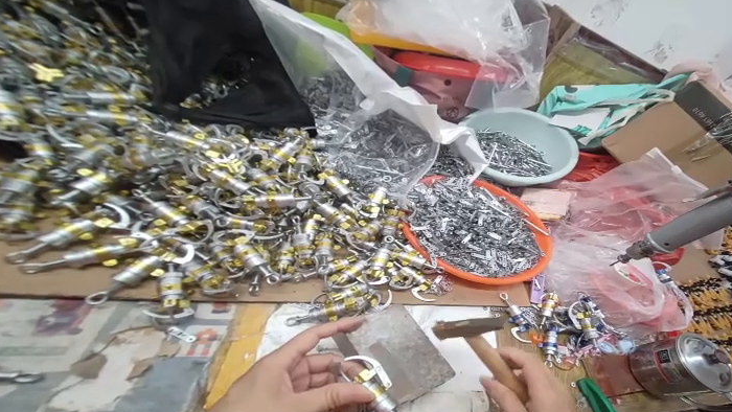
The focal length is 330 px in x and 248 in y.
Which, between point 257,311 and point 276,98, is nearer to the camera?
point 257,311

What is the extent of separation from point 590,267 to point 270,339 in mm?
420

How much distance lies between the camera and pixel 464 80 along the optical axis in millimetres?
548

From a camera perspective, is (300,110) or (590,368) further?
(300,110)

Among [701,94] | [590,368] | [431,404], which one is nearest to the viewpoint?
[431,404]

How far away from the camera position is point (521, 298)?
0.404 m

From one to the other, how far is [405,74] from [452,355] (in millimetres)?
539

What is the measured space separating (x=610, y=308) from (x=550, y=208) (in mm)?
235

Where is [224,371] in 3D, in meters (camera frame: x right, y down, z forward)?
(-0.117, 0.189, 0.318)

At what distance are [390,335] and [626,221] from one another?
1.419ft

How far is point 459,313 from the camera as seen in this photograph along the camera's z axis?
0.378 metres

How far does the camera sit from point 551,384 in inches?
8.55

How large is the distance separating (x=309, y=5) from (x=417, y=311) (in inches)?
28.25

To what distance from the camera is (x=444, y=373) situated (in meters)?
0.270

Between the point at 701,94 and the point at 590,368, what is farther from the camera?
the point at 701,94

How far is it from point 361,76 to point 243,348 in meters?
0.412

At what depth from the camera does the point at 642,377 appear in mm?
307

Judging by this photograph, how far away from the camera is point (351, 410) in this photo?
290mm

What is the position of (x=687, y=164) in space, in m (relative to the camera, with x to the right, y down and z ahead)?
(0.460, -0.091, 0.380)

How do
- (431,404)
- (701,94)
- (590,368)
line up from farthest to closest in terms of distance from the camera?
(701,94) > (590,368) > (431,404)

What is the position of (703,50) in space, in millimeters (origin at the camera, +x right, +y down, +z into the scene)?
(620, -401, 510)

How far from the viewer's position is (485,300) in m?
0.390

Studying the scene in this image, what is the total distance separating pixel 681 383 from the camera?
26.7 cm
